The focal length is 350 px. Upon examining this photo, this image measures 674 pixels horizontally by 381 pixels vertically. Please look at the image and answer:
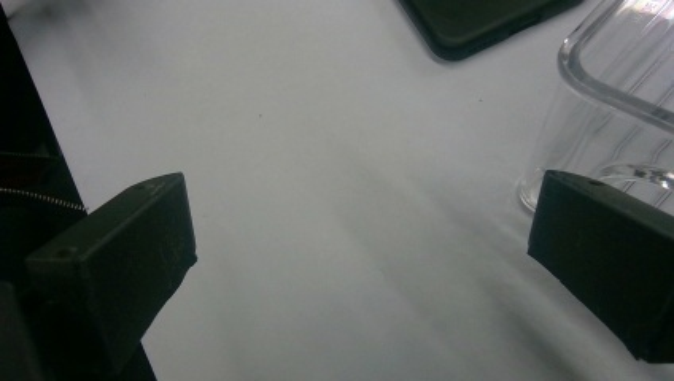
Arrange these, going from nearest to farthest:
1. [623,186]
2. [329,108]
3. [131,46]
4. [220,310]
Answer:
[623,186]
[220,310]
[329,108]
[131,46]

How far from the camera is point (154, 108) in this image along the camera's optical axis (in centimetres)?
22.1

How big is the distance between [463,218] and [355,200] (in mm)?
46

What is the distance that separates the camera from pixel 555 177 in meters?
0.079

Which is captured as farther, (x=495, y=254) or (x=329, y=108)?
(x=329, y=108)

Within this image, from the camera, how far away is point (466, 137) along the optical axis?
149mm

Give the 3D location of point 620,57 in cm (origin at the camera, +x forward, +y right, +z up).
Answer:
(14.2, 11.8, 5.5)

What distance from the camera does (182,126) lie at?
0.681ft

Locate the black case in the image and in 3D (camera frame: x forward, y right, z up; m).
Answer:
(477, 19), at (0.161, 0.066, 0.080)

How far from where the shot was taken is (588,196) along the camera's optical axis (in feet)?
0.231

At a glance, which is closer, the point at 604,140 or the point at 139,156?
the point at 604,140

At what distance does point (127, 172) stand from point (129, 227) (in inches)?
6.60

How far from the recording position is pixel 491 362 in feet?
0.376

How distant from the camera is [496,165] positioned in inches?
5.52

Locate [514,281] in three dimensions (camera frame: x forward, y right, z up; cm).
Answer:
(12.2, 6.3, -3.3)

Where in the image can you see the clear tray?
(620, 72)

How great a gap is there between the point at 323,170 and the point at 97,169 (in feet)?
0.501

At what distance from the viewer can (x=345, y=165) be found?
162 millimetres

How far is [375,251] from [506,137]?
72 millimetres
